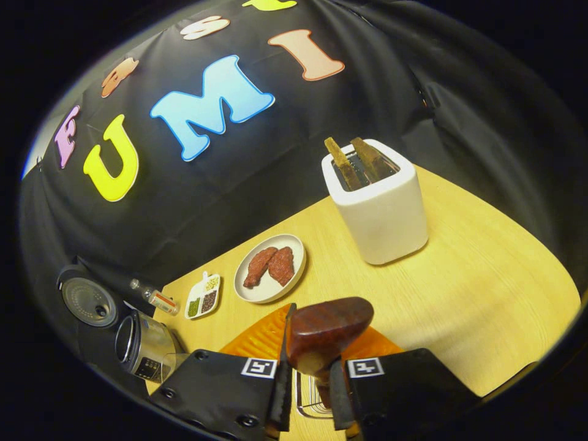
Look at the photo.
(1) How far does the camera sit from the small bottle @ (155, 298)? Use inches. Roughly is fine.
Solution: 18 in
(2) Along the viewing direction, how far away is point (313, 211)? Use inches. Roughly is fine.
Solution: 22 in
(3) how far apart the white toaster @ (376, 208) and the small bottle @ (155, 298)
Use inches. Roughly is fine.
Solution: 27 in
